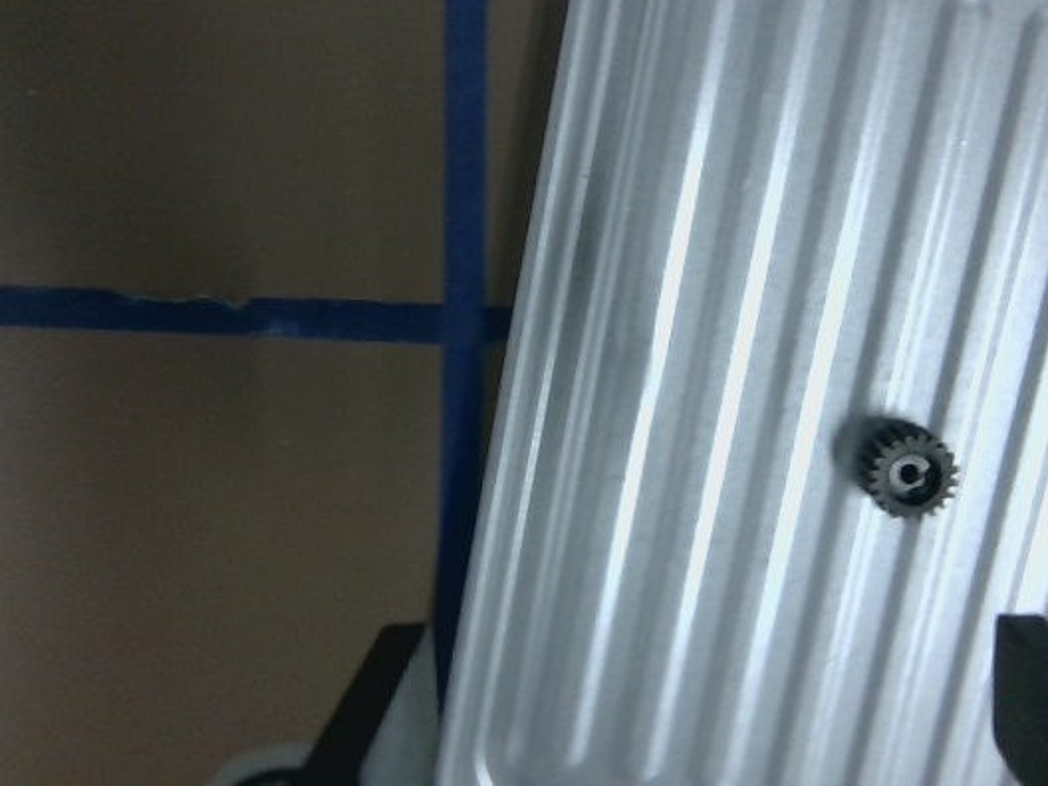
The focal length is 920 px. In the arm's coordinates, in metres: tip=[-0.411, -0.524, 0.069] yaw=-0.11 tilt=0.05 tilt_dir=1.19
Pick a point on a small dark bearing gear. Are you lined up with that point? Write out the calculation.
Small dark bearing gear: pixel (908, 475)
Where the gripper would land: (684, 526)
Error right in the image: about 0.054 m
Error up in the image: about 0.014 m
Image right, in the arm's axes = (cos(yaw), sin(yaw)) = (cos(-0.11), sin(-0.11)) = (0.994, -0.110)
Image up, in the arm's axes = (-sin(yaw), cos(yaw)) = (0.110, 0.994)
Move = error right * image right + error up * image up = 0.054 * (0.994, -0.110) + 0.014 * (0.110, 0.994) = (0.055, 0.008) m
Goal = tip + move = (-0.411, -0.524) + (0.055, 0.008) = (-0.356, -0.516) m
Length of the move = sqrt(0.055^2 + 0.008^2) = 0.056 m
Lined up (within 0.02 m)? 0.056 >= 0.02, so no
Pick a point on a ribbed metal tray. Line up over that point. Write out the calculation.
Ribbed metal tray: pixel (757, 131)
Where the gripper would land: (684, 526)
Error right in the image: about 0.019 m
Error up in the image: about 0.096 m
Image right, in the arm's axes = (cos(yaw), sin(yaw)) = (cos(-0.11), sin(-0.11)) = (0.994, -0.110)
Image up, in the arm's axes = (-sin(yaw), cos(yaw)) = (0.110, 0.994)
Move = error right * image right + error up * image up = 0.019 * (0.994, -0.110) + 0.096 * (0.110, 0.994) = (0.029, 0.093) m
Goal = tip + move = (-0.411, -0.524) + (0.029, 0.093) = (-0.382, -0.431) m
Length of the move = sqrt(0.029^2 + 0.093^2) = 0.097 m
Lined up before moving (within 0.02 m)? 0.097 >= 0.02, so no
